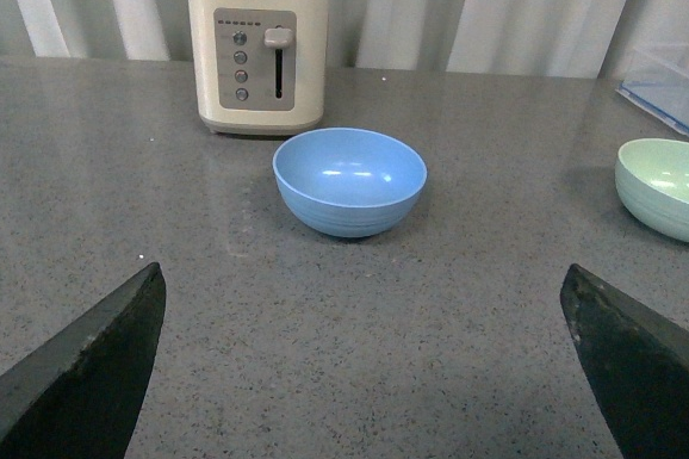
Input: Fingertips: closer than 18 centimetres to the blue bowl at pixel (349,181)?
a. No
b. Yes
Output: a
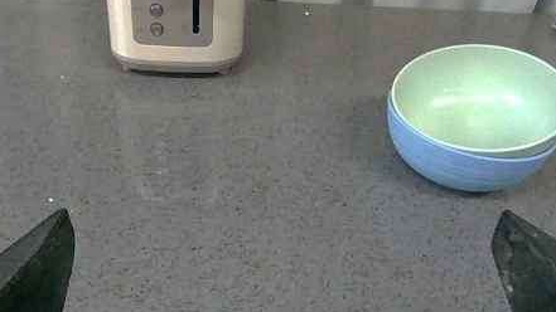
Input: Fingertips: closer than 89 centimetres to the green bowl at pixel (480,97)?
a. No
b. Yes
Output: b
